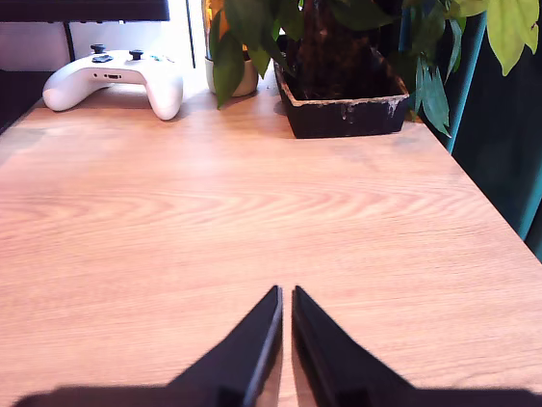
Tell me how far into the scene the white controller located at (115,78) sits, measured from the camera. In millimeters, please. Roughly 505 mm
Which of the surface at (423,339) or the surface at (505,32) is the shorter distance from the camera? The surface at (423,339)
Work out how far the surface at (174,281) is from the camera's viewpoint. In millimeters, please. Roughly 295 mm
